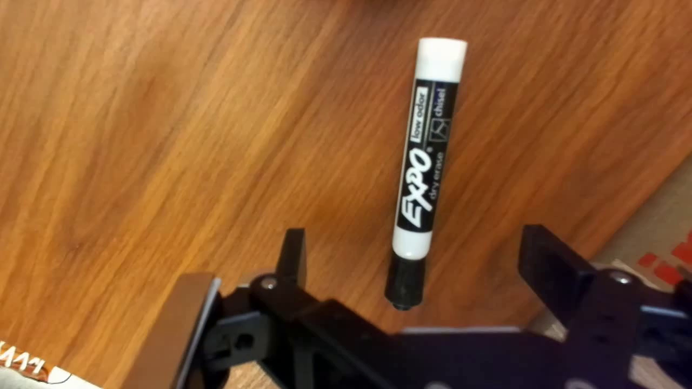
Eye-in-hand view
What's the as-the-crow-flies distance from the marker at pixel (424,157) to the point at (443,88)? Round it. -> Approx. 3 cm
What distance is there between the point at (497,272) and the point at (442,96)? Round it. -> Approx. 9 cm
